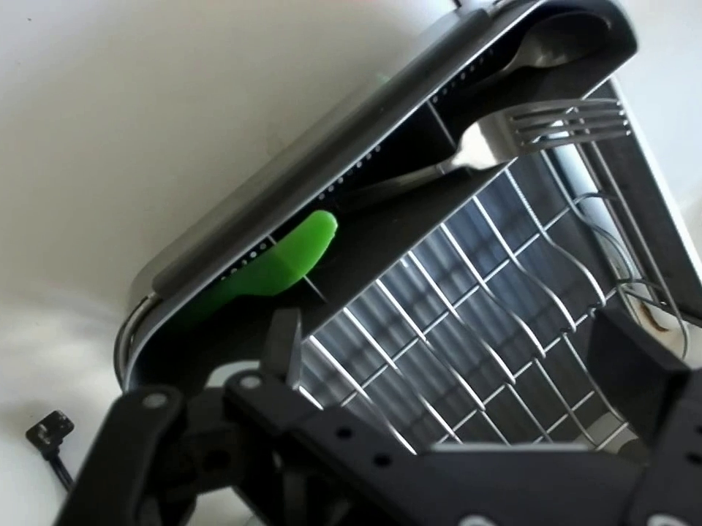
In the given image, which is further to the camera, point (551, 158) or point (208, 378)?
point (551, 158)

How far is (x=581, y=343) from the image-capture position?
1.516ft

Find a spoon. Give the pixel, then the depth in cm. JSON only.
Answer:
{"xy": [553, 43], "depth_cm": 28.8}

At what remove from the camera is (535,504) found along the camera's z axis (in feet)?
0.275

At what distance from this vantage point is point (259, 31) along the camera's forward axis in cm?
35.6

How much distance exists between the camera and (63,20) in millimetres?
322

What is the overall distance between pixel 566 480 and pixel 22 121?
0.360 metres

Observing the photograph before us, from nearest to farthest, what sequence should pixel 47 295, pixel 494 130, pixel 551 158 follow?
pixel 494 130 → pixel 47 295 → pixel 551 158

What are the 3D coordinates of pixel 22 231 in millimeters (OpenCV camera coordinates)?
(-213, -20, 347)

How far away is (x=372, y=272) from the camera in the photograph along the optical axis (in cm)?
26.3

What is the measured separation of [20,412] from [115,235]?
14.7cm

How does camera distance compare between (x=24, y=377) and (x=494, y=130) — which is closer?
(x=494, y=130)

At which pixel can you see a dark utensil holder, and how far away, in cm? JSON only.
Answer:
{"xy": [379, 240], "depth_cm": 27.6}

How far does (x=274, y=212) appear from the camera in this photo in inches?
9.60

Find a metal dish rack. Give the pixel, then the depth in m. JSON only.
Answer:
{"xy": [314, 157], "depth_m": 0.259}

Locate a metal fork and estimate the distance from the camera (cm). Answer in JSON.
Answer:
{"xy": [491, 138], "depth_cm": 25.6}

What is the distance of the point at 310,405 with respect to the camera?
10.4cm

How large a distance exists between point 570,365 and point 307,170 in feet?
1.070

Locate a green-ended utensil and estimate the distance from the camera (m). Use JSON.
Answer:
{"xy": [298, 256], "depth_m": 0.241}

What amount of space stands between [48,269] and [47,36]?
0.480ft

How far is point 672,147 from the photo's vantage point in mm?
481

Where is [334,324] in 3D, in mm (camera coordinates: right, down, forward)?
(-12, 45, 388)
